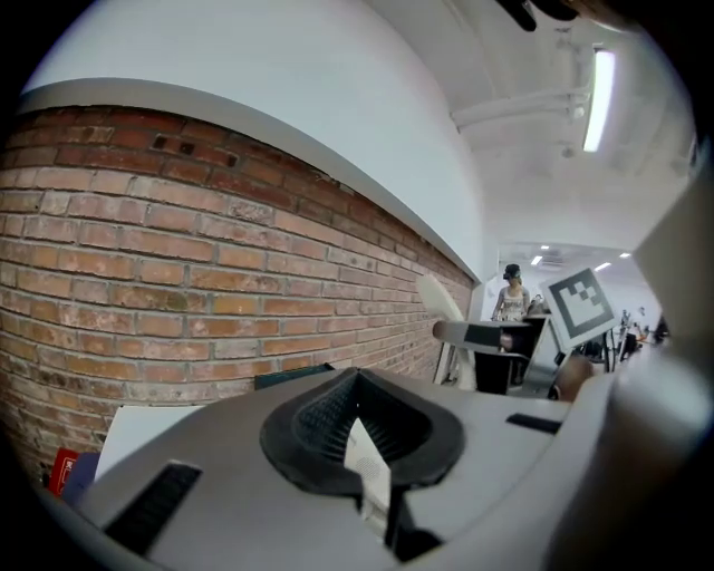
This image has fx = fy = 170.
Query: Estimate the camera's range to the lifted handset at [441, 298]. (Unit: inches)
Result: 8.0 inches
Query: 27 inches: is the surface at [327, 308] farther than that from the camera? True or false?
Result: false
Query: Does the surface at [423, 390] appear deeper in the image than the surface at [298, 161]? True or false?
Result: false
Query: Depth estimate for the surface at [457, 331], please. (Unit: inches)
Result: 6.5 inches
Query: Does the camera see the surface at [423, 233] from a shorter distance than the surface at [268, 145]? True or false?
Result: false
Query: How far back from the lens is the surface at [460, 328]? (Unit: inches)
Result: 6.4 inches
